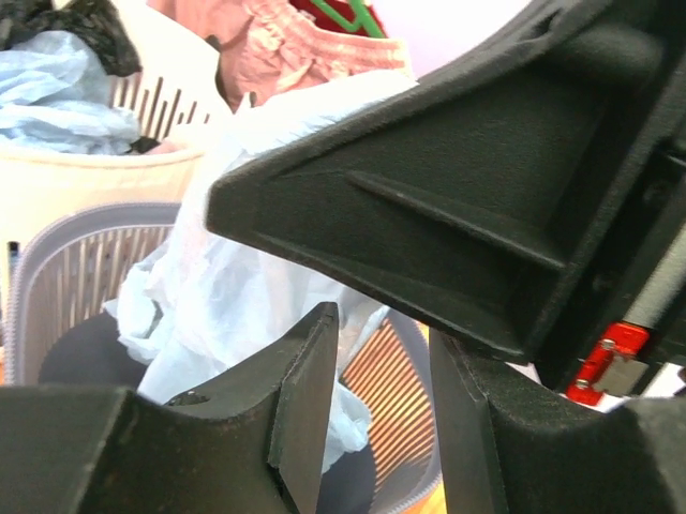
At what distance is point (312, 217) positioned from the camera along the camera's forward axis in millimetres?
102

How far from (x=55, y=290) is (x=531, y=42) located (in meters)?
0.319

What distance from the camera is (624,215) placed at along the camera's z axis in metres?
0.078

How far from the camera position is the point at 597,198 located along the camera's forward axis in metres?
0.080

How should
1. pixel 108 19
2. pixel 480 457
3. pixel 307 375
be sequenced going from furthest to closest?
pixel 108 19 → pixel 307 375 → pixel 480 457

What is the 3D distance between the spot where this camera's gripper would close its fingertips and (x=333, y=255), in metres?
0.051

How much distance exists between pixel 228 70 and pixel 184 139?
0.174 m

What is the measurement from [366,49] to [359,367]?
323 millimetres

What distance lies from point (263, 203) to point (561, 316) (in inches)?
2.62

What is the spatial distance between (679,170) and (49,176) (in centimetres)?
36.3

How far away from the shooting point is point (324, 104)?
0.103 m

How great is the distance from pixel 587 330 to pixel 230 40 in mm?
587

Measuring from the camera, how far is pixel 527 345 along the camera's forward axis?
0.305ft

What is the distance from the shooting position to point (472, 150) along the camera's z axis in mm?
90

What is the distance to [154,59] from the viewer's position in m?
0.578

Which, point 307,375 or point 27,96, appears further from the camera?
point 27,96

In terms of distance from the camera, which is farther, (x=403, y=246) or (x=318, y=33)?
(x=318, y=33)

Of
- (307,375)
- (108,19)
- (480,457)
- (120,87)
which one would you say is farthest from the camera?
(120,87)

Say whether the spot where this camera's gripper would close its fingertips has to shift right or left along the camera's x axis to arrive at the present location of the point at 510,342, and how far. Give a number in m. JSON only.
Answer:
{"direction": "right", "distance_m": 0.023}

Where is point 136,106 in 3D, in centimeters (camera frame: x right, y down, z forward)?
(-25.9, -19.0, 60.9)

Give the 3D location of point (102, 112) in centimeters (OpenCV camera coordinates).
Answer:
(-25.9, -15.6, 52.3)

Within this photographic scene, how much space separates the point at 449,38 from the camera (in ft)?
2.458

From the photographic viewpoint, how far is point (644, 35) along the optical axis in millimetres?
71

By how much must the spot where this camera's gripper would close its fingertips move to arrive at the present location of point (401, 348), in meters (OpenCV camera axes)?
(0.033, 0.052, 0.211)

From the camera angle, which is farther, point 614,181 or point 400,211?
point 400,211

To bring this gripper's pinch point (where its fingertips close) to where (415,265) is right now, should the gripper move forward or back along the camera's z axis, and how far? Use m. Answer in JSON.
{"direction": "back", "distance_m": 0.046}

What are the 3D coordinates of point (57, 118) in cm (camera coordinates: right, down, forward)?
(-26.7, -13.1, 45.9)
